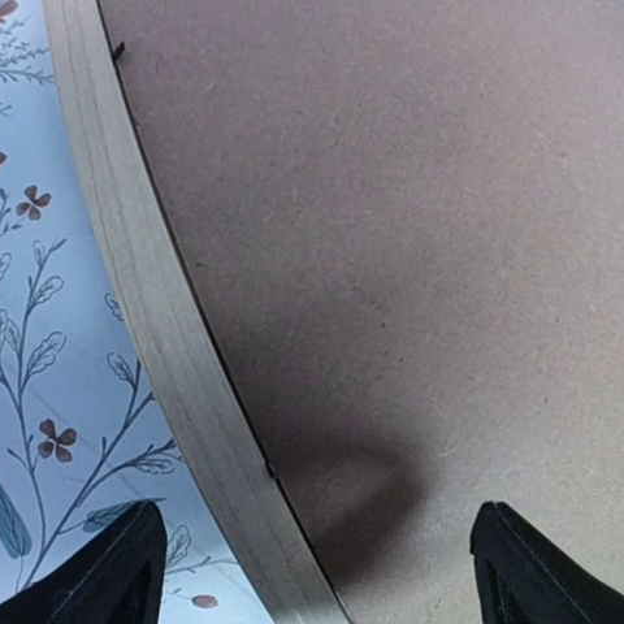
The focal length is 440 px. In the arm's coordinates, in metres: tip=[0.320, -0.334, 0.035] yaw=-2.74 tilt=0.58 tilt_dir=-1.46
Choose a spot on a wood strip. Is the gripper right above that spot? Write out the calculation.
Wood strip: at (194, 393)
Going straight down, the gripper lands at: (311, 511)
Offset right in the picture ≈ -0.028 m
Offset up in the picture ≈ 0.032 m
Picture right, in the arm's axes = (cos(yaw), sin(yaw)) = (cos(-2.74), sin(-2.74)) = (-0.920, -0.391)
Picture up, in the arm's axes = (-sin(yaw), cos(yaw)) = (0.391, -0.920)
Move = offset right * picture right + offset up * picture up = -0.028 * (-0.920, -0.391) + 0.032 * (0.391, -0.920) = (0.038, -0.018) m
New position = tip + move = (0.320, -0.334) + (0.038, -0.018) = (0.358, -0.352) m
Distance to move = sqrt(0.038^2 + (-0.018)^2) = 0.042 m
Lined up (within 0.02 m)? 0.042 >= 0.02, so no
